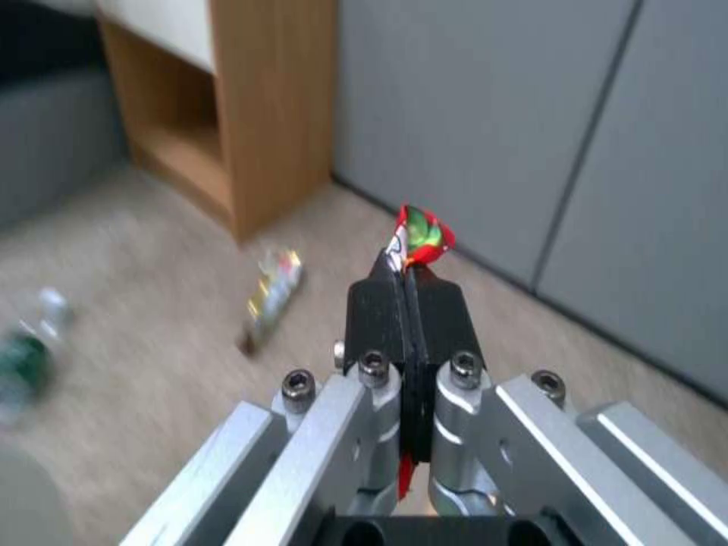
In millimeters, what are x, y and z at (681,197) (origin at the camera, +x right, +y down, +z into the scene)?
(508, -93, 580)

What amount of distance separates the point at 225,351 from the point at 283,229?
30.1 cm

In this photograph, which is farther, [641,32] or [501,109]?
[501,109]

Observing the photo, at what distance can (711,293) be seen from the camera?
0.607 m

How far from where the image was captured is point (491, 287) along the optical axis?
80.7 centimetres

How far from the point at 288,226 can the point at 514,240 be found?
514 mm

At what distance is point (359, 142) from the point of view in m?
0.927

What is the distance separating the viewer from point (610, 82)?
579 millimetres

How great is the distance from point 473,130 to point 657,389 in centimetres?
50.3

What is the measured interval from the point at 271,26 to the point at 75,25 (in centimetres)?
45.6

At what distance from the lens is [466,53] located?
69.1cm

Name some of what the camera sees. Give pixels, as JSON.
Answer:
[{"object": "small red wrapper", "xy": [415, 236]}]

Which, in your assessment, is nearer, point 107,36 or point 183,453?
point 183,453

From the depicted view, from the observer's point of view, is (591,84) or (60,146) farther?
(60,146)

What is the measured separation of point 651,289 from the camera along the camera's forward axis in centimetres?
66.2

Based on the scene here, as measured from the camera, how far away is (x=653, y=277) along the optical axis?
0.652 metres

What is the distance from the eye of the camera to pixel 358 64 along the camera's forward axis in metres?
0.837

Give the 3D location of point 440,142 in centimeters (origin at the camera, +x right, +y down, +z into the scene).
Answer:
(16.5, -21.6, 79.9)
